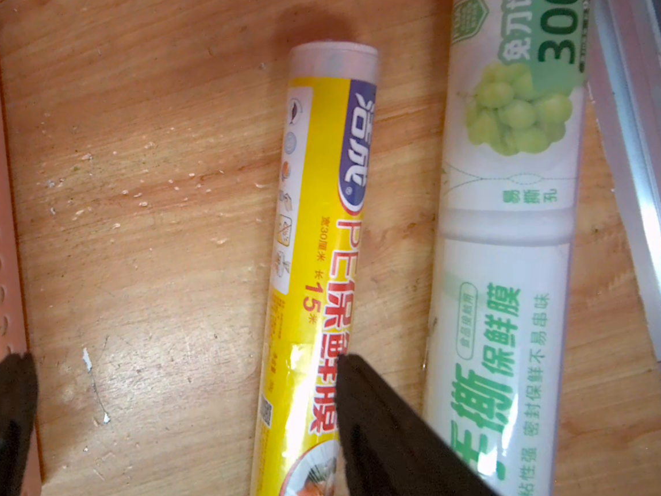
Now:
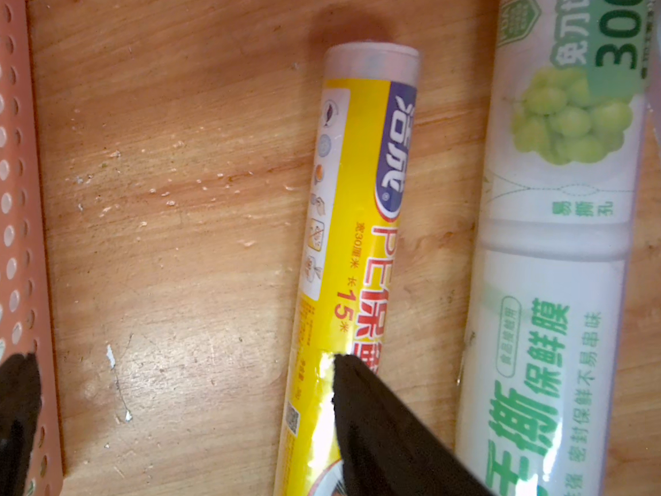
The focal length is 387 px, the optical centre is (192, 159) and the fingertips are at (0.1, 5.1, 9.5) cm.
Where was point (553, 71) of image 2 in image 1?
[501, 67]
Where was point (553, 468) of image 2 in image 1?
[509, 443]
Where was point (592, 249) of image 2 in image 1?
[539, 234]
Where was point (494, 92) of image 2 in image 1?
[449, 87]
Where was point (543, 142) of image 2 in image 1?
[493, 134]
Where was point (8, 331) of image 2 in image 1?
out of view
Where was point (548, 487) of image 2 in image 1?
[505, 461]
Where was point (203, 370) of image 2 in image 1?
[180, 369]
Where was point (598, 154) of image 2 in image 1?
[542, 144]
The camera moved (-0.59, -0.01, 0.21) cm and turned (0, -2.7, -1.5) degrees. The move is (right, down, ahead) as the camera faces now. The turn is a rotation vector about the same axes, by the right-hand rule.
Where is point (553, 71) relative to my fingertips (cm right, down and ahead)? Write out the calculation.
Same point in image 1: (501, 67)
Lens distortion: small
With the camera's turn undone = (501, 67) rotated by (0, 2.7, 1.5) degrees = (534, 72)
Disparity in x = 534 - 553 = -19 px
Pixels from centre = 534 - 192 = 342 px
Depth = (focal length * move right - pixels from centre * move ahead) / disparity = (387 * (-0.59) - 342 * 0.21) / (-19) = (-228.33 - 71.82) / (-19) = -300.15 / (-19) = 15.8 cm
Right of the camera ≈ 14.8 cm
Down from the camera ≈ -3.4 cm
From the fingertips = (right, down, depth) - fingertips = (14.8, -3.4, 15.8) - (0.1, 5.1, 9.5) = (14.7, -8.5, 6.3) cm
Between the fingers? no
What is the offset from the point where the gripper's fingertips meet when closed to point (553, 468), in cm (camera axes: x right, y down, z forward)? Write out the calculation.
Same point in image 1: (509, 443)
Lens distortion: small
With the camera's turn undone = (509, 443) rotated by (0, 2.7, 1.5) degrees = (533, 463)
Disparity in x = 533 - 553 = -20 px
Pixels from centre = 533 - 192 = 341 px
Depth = (focal length * move right - pixels from centre * move ahead) / disparity = (387 * (-0.59) - 341 * 0.21) / (-20) = (-228.33 - 71.61) / (-20) = -299.94 / (-20) = 15.0 cm
Right of the camera ≈ 14.0 cm
Down from the camera ≈ 11.2 cm
From the fingertips = (right, down, depth) - fingertips = (14.0, 11.2, 15.0) - (0.1, 5.1, 9.5) = (13.9, 6.1, 5.5) cm
Between the fingers? no
